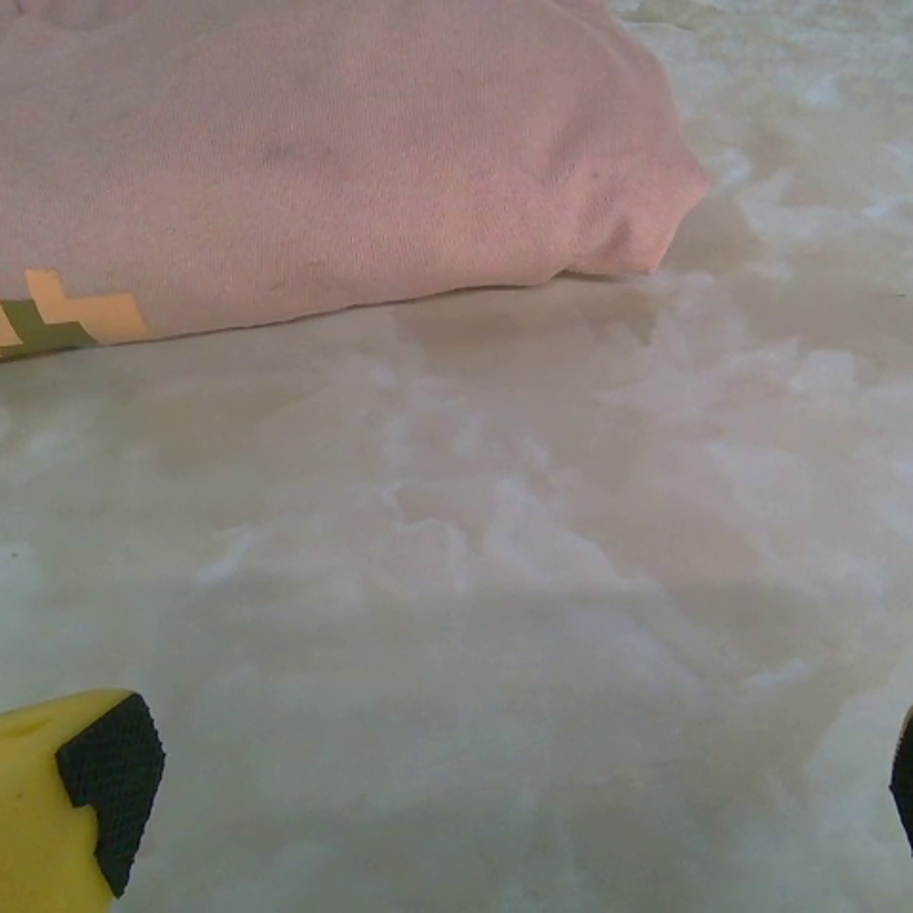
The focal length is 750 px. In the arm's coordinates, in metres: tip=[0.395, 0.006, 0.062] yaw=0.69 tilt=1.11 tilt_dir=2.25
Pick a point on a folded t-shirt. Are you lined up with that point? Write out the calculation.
Folded t-shirt: at (301, 172)
Spot straight below the gripper: (513, 822)
Offset right in the image ≈ -0.052 m
Offset up in the image ≈ 0.125 m
Image right, in the arm's axes = (cos(yaw), sin(yaw)) = (cos(0.69), sin(0.69)) = (0.771, 0.637)
Image up, in the arm's axes = (-sin(yaw), cos(yaw)) = (-0.637, 0.771)
Move = offset right × image right + offset up × image up = -0.052 × (0.771, 0.637) + 0.125 × (-0.637, 0.771) = (-0.120, 0.063) m
New position = tip + move = (0.395, 0.006) + (-0.120, 0.063) = (0.275, 0.069) m
Distance to move = √((-0.120)² + 0.063²) = 0.136 m
Lined up (within 0.02 m)? 0.136 ≥ 0.02, so no
